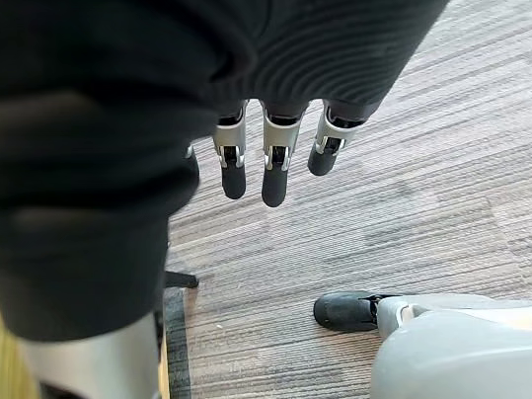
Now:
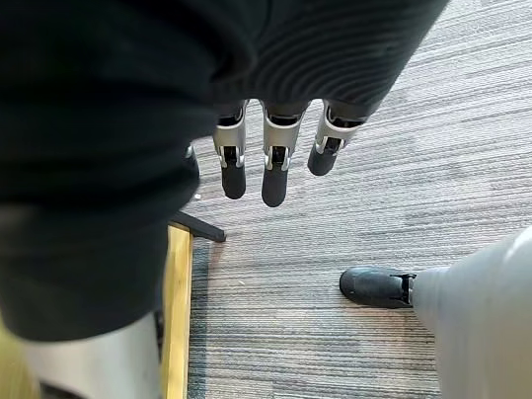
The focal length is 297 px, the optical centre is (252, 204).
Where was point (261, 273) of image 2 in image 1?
[237, 313]
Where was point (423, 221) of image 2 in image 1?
[382, 240]
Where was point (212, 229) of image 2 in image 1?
[182, 277]
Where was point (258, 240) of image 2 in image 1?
[230, 280]
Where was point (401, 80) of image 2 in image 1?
hidden
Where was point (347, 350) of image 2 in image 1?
[332, 380]
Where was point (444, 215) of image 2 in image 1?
[400, 232]
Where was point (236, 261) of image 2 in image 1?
[211, 304]
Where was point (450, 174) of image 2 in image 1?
[399, 192]
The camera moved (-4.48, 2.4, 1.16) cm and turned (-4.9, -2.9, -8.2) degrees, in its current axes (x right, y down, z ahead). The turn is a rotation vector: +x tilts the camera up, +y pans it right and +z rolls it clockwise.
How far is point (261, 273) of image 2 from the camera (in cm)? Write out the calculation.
In image 1: (237, 313)
Lens distortion: small
Without the rotation = (237, 313) rotated by (4.9, 2.9, 8.2) degrees = (239, 283)
Parallax in x = 239 − 261 = -22 px
Pixels from centre = 239 − 252 = -13 px
Depth = (focal length × move right − pixels from centre × move ahead) / parallax = (297 × (-4.48) − (-13) × 1.16) / (-22) = (-1330.56 − (-15.08)) / (-22) = -1315.48 / (-22) = 59.8 cm
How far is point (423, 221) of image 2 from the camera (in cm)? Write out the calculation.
In image 1: (382, 240)
Lens distortion: small
Without the rotation = (382, 240) rotated by (4.9, 2.9, 8.2) degrees = (394, 235)
Parallax in x = 394 − 423 = -29 px
Pixels from centre = 394 − 252 = 142 px
Depth = (focal length × move right − pixels from centre × move ahead) / parallax = (297 × (-4.48) − 142 × 1.16) / (-29) = (-1330.56 − 164.72) / (-29) = -1495.28 / (-29) = 51.6 cm
